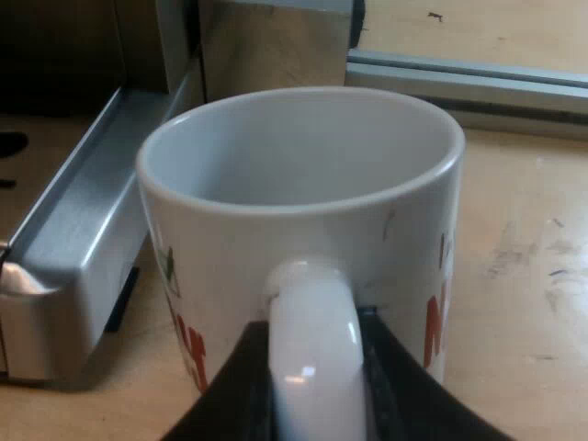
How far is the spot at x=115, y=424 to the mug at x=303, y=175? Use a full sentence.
The spot at x=115, y=424 and the mug at x=303, y=175 are 113 mm apart.
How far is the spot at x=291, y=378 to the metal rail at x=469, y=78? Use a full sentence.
The spot at x=291, y=378 and the metal rail at x=469, y=78 are 295 mm apart.
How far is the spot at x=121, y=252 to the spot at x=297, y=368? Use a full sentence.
The spot at x=121, y=252 and the spot at x=297, y=368 are 144 mm apart.
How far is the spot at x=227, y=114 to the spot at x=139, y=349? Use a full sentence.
The spot at x=227, y=114 and the spot at x=139, y=349 are 110 mm apart.
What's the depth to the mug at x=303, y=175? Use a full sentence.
In camera coordinates, the mug at x=303, y=175 has a depth of 186 mm.
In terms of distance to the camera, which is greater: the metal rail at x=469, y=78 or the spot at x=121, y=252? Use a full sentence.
In this photo, of the metal rail at x=469, y=78 and the spot at x=121, y=252, the more distant one is the metal rail at x=469, y=78.
